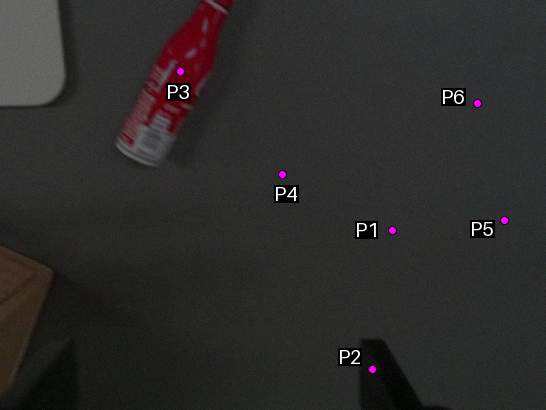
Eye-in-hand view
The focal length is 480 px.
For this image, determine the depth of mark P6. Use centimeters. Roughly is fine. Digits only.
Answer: 50
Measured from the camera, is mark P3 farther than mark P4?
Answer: no
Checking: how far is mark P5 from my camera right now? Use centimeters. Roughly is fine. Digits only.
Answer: 53
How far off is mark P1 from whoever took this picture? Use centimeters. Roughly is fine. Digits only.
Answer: 54
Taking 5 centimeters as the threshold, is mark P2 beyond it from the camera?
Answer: yes
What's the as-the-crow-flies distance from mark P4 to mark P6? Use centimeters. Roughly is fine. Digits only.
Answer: 21
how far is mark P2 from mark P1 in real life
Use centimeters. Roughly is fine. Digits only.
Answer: 43
